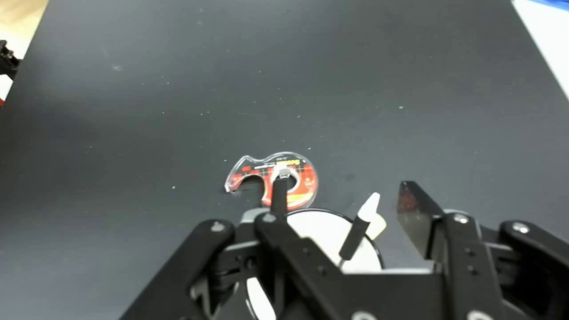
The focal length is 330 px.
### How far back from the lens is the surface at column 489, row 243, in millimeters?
about 112 millimeters

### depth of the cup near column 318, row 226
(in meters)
about 0.229 meters

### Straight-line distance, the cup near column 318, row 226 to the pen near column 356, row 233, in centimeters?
about 3.2 centimeters

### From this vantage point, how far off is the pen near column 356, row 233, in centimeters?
about 20.6 centimeters

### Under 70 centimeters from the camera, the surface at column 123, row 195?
yes

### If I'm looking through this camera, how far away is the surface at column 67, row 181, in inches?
about 13.2 inches

